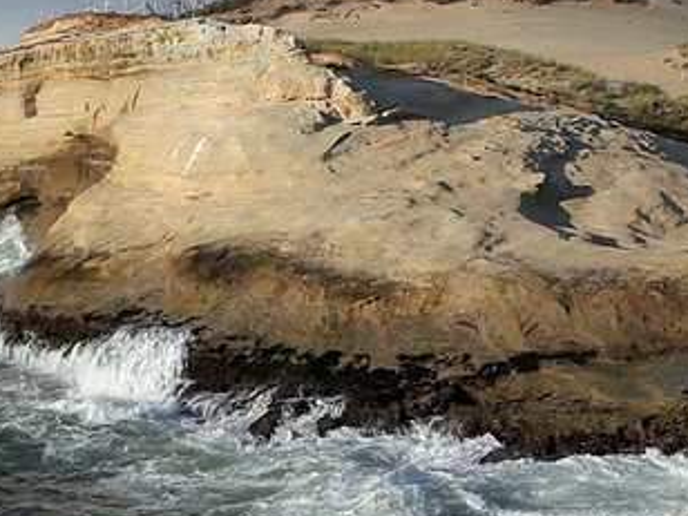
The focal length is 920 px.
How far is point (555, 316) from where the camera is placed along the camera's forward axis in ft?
23.0

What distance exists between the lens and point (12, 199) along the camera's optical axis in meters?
14.5

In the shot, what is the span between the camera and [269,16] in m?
40.0

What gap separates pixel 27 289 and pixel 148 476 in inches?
180

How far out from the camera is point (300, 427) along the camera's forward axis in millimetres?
7061

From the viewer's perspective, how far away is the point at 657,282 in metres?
7.16

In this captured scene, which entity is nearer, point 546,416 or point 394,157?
point 546,416

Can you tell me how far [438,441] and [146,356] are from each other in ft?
9.66

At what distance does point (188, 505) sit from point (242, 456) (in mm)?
894

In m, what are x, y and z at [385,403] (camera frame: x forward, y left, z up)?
(7.06, -0.29, -1.08)

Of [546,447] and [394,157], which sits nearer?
[546,447]

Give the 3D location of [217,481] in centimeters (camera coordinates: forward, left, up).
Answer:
(626, 86, -152)

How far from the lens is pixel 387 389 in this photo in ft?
23.4

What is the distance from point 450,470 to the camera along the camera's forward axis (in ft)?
20.6

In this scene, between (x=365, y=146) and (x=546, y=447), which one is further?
(x=365, y=146)

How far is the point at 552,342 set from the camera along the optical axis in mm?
6857

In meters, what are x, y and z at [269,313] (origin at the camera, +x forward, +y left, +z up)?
(8.05, 0.65, -0.49)

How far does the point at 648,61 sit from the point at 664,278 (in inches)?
823

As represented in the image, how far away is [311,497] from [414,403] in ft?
4.45

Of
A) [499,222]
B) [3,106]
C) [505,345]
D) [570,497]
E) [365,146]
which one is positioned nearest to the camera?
[570,497]

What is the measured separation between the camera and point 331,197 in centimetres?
919

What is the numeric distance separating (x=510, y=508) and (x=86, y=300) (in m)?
5.28

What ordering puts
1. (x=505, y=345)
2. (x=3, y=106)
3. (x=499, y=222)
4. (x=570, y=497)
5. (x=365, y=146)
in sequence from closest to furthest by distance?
(x=570, y=497) < (x=505, y=345) < (x=499, y=222) < (x=365, y=146) < (x=3, y=106)
